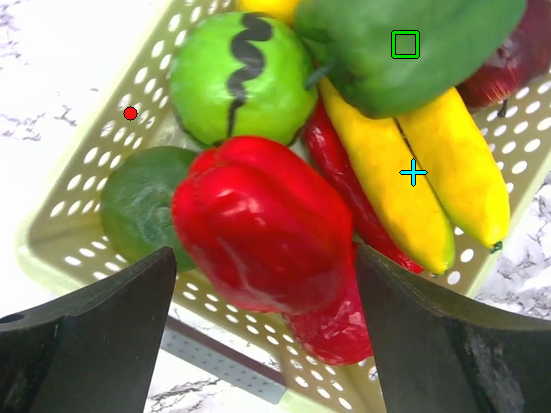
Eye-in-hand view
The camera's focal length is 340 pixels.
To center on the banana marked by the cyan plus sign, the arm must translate right.
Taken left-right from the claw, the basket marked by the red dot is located 3 inches left.
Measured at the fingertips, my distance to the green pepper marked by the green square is 4 inches.
